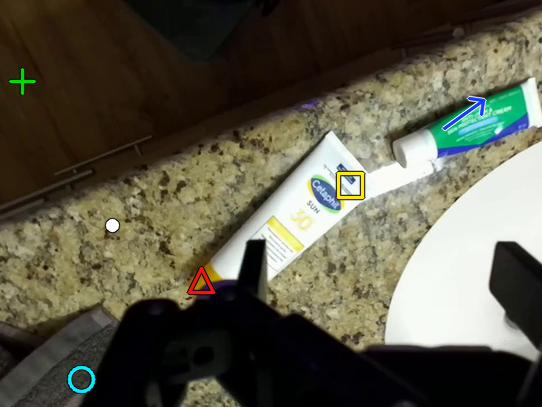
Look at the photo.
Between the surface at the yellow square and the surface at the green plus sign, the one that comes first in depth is the surface at the yellow square.
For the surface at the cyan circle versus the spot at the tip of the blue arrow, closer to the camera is the spot at the tip of the blue arrow.
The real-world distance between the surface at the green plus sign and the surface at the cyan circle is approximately ninety-eight centimetres.
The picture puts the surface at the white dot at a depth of thirty-four centimetres.
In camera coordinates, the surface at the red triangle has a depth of thirty-three centimetres.
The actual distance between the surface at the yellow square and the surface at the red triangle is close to fourteen centimetres.
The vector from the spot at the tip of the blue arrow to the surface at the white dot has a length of thirty centimetres.
